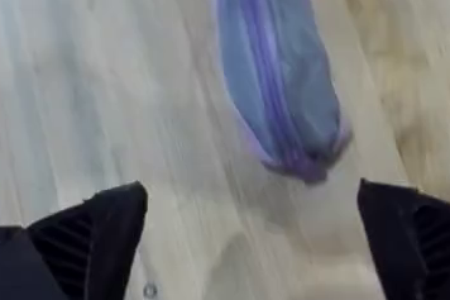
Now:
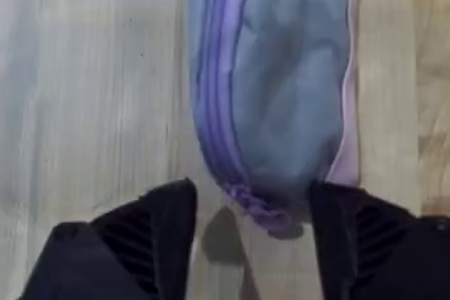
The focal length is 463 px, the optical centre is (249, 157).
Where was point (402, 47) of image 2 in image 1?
[350, 42]
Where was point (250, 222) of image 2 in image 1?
[294, 184]
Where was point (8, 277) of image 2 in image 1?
[132, 277]
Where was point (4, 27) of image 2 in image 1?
[64, 105]
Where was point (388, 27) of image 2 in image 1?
[337, 32]
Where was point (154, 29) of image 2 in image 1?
[180, 76]
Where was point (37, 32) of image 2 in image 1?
[92, 102]
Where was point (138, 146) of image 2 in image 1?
[196, 157]
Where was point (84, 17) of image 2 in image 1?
[124, 81]
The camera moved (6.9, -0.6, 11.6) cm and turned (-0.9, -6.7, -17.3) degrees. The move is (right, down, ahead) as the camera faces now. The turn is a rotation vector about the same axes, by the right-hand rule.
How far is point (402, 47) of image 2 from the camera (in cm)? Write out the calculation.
In image 1: (350, 42)
Lens distortion: small
Corrected for the turn = (350, 42) rotated by (0.9, 6.7, 17.3) degrees = (441, 75)
Disparity in x = 441 - 402 = 39 px
Pixels from centre = 441 - 249 = 192 px
Depth = (focal length × move right - pixels from centre × move ahead) / disparity = (463 × 6.9 - 192 × 11.6) / 39 = (3194.7 - 2227.2) / 39 = 967.5 / 39 = 24.8 cm
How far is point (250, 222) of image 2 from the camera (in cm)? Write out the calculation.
In image 1: (294, 184)
Lens distortion: small
Corrected for the turn = (294, 184) rotated by (0.9, 6.7, 17.3) degrees = (339, 198)
Disparity in x = 339 - 250 = 89 px
Pixels from centre = 339 - 249 = 90 px
Depth = (focal length × move right - pixels from centre × move ahead) / disparity = (463 × 6.9 - 90 × 11.6) / 89 = (3194.7 - 1044) / 89 = 2150.7 / 89 = 24.2 cm
